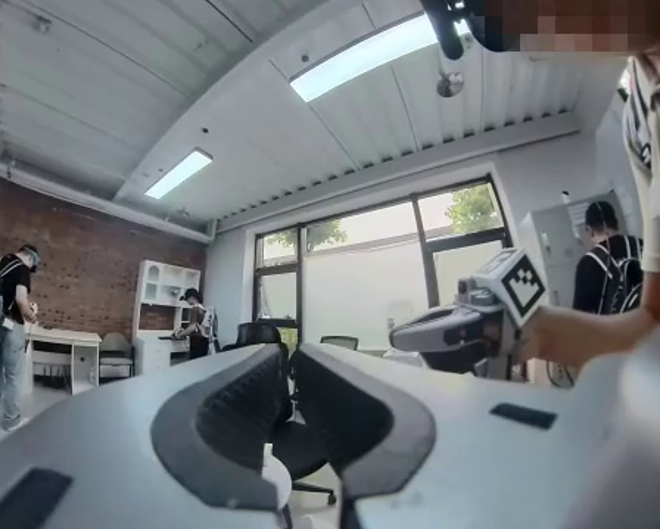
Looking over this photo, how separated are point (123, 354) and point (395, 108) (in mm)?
4488

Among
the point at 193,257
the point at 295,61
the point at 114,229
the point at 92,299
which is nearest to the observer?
the point at 295,61

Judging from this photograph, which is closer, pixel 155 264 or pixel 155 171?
pixel 155 171

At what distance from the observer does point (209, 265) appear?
3.869 meters

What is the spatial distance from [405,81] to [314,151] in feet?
3.780

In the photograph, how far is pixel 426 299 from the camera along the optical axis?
8.643 feet

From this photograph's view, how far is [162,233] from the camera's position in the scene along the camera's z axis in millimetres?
3194

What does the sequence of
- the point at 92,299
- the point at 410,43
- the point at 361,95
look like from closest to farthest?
the point at 410,43 < the point at 361,95 < the point at 92,299

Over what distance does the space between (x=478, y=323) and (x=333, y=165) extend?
2635mm

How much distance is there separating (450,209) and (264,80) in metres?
2.456

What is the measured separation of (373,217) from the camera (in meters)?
3.078

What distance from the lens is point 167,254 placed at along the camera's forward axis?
128.12 inches

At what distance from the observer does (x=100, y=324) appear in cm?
214.8

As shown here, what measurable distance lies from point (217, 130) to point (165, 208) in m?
2.289

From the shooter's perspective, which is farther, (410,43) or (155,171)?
(155,171)

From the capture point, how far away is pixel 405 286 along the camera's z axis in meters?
2.773

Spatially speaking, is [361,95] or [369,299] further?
[369,299]

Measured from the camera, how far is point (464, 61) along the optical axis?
123.5 centimetres

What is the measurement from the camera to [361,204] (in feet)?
9.852

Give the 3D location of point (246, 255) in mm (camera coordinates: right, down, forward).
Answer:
(-1395, -132, 3584)

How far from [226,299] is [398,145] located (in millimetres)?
3418

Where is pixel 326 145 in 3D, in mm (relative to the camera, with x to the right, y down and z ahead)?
(-4, -1258, 2172)

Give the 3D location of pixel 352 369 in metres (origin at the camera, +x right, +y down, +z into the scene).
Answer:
(0.010, 0.043, 0.090)
